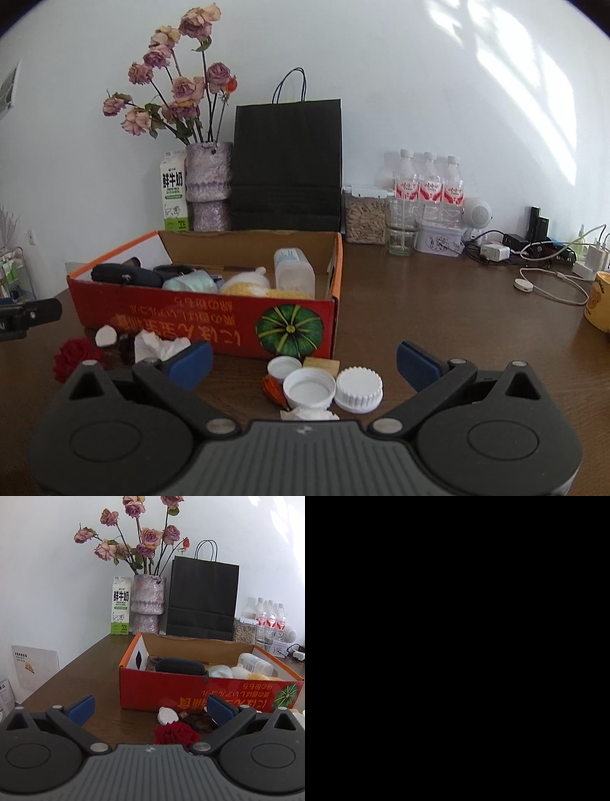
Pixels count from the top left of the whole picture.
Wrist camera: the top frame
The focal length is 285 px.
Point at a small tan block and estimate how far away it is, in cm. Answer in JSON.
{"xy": [321, 364], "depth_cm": 23.9}
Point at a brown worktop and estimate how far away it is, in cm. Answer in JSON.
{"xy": [439, 306], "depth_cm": 36.1}
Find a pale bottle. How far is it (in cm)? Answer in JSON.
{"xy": [292, 268], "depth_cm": 30.6}
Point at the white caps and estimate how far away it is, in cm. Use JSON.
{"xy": [332, 387], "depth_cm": 20.6}
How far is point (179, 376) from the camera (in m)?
0.098
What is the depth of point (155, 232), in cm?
45.5
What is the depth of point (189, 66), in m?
0.615
